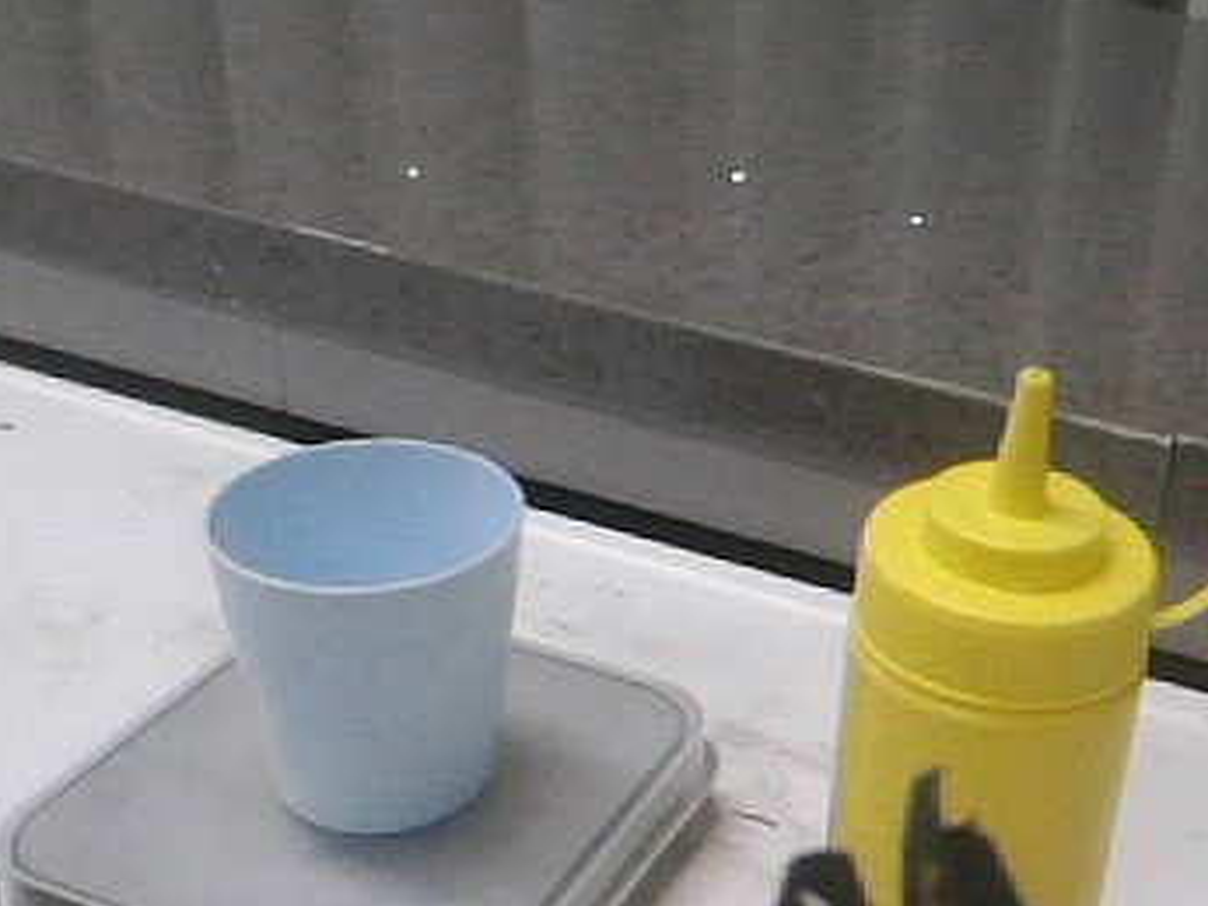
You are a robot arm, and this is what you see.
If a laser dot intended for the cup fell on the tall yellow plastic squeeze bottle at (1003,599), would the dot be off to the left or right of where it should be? Right
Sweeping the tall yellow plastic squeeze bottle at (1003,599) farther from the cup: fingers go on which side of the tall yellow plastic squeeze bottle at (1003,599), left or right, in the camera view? Left
